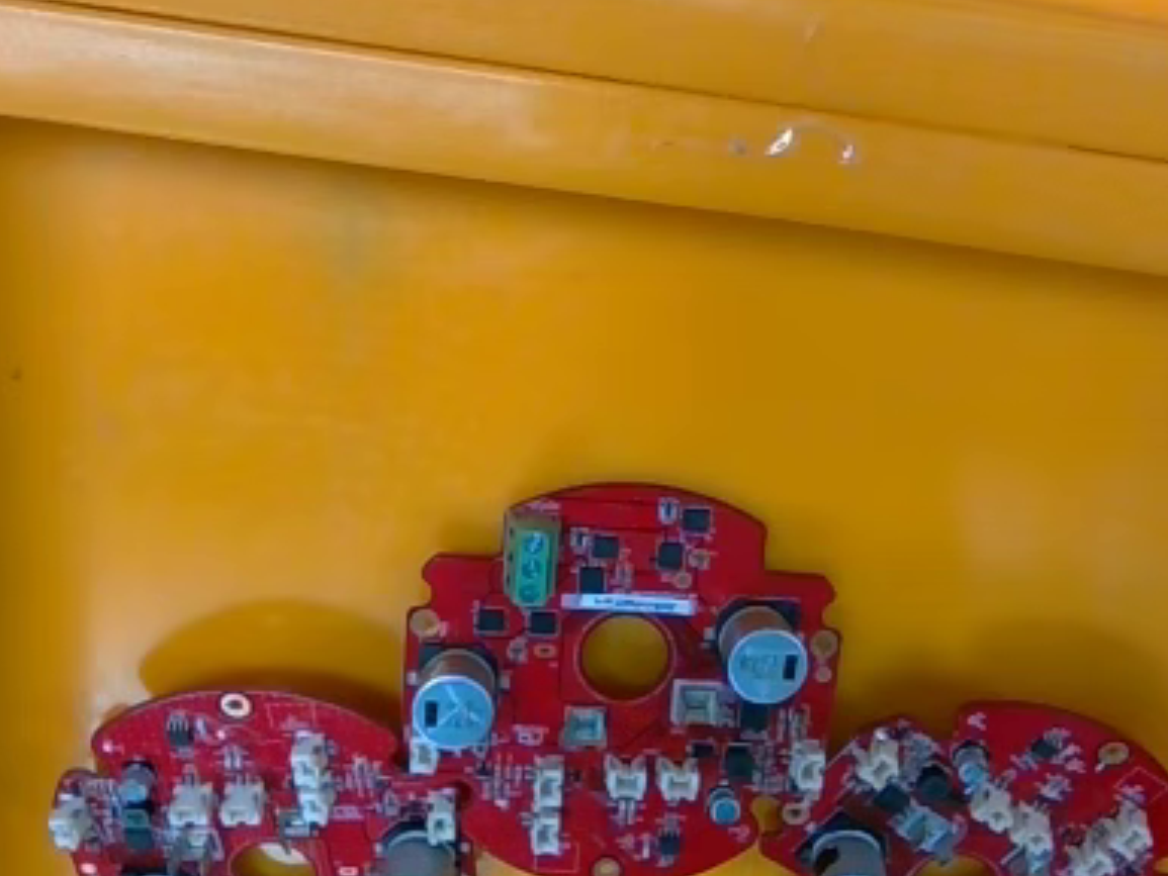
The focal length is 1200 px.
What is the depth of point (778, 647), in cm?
23.9
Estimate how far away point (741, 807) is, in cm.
26.0
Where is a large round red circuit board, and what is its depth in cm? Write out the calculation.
Pixel: (993, 838)
Opposite edges: (776, 832), (1160, 861)
Size in pixels = √((1160 - 776)² + (861 - 832)²) = 385 px
Real size ≈ 8.6 cm
Distance from the camera = focal length · real size / size in pixels = 1200 · 8.6 / 385 = 26.8 cm
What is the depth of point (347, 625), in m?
0.260
